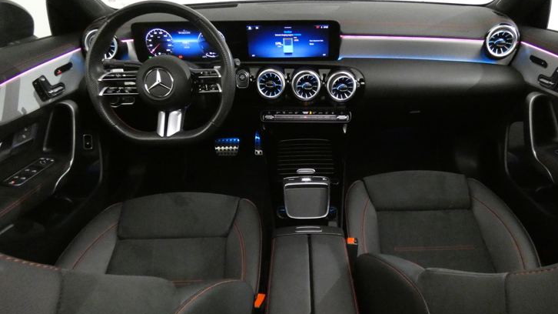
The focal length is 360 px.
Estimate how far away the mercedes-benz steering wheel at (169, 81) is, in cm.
90.5
